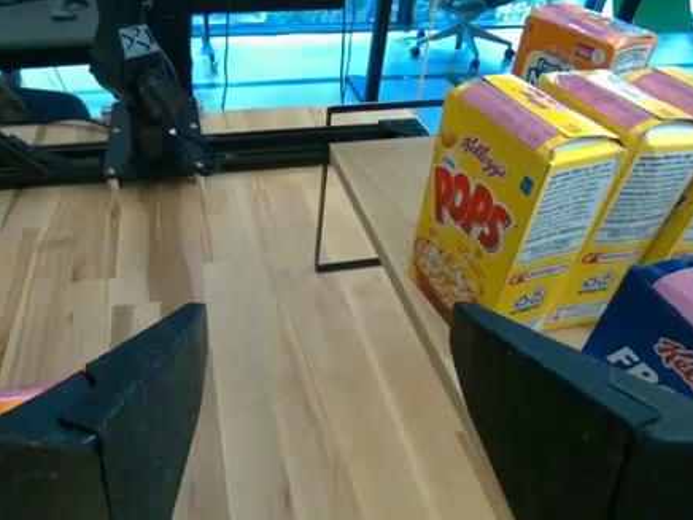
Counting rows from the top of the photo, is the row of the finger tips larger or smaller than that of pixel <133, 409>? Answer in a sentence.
The row number is smaller for the finger tips.
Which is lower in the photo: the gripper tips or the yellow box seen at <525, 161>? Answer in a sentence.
The gripper tips are lower in the photo.
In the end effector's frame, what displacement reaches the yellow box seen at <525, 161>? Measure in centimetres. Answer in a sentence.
8.7 centimeters to the right, 1.0 centimeters up and 11.2 centimeters forward to get there.
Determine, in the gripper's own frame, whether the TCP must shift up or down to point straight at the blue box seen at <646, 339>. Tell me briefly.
Go down.
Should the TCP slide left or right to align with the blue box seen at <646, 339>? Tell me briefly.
For the blue box seen at <646, 339>, it's right.
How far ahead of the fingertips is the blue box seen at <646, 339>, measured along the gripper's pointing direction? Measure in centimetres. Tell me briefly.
3.1 centimeters ahead.
